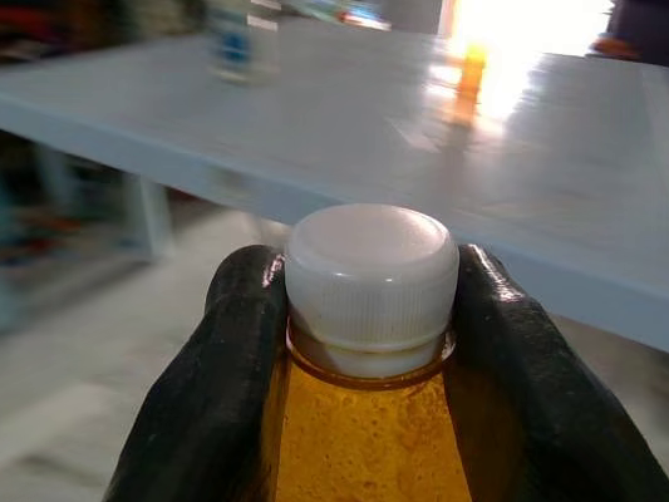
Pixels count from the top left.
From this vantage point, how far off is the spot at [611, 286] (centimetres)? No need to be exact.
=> 30 cm.
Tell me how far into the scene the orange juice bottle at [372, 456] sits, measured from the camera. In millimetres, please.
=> 88 mm.
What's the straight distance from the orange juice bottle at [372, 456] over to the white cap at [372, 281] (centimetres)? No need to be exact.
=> 3 cm.
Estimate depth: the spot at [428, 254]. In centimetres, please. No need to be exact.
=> 8 cm.
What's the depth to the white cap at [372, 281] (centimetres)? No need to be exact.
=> 7 cm.
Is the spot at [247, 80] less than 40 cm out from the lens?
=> No.
